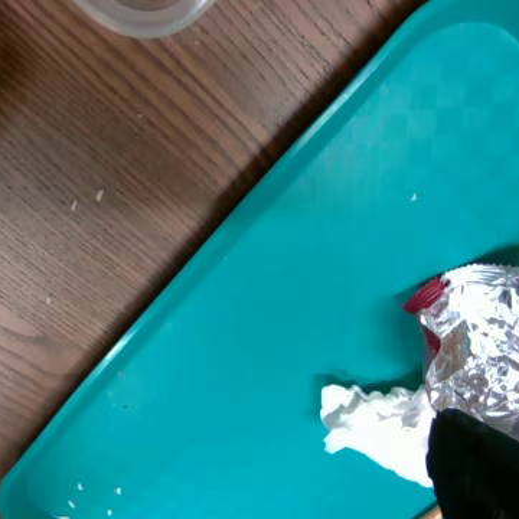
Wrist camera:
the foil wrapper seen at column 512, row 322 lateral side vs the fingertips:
Right.
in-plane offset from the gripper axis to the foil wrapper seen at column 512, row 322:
Right 0.15 m / down 0.06 m.
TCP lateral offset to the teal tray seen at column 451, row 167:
Right 0.12 m.
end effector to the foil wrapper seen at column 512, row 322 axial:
0.12 m.
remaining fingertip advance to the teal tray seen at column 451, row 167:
0.15 m.
